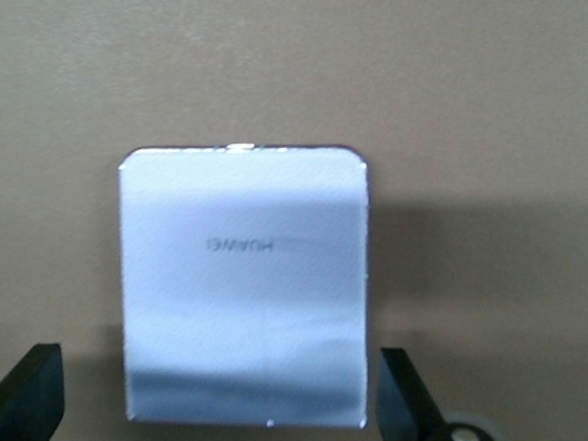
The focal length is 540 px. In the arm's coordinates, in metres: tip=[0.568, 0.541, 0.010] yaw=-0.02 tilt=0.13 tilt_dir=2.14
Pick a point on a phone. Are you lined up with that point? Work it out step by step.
Phone: at (245, 288)
Where the gripper would land: (225, 361)
Offset right in the image: about 0.007 m
Offset up in the image: about 0.024 m
Image right, in the arm's axes = (cos(yaw), sin(yaw)) = (cos(-0.02), sin(-0.02)) = (1.000, -0.020)
Image up, in the arm's axes = (-sin(yaw), cos(yaw)) = (0.020, 1.000)
Move = offset right * image right + offset up * image up = 0.007 * (1.000, -0.020) + 0.024 * (0.020, 1.000) = (0.007, 0.024) m
New position = tip + move = (0.568, 0.541) + (0.007, 0.024) = (0.575, 0.565) m
Distance to move = sqrt(0.007^2 + 0.024^2) = 0.025 m
Lined up (within 0.02 m)? 0.025 >= 0.02, so no
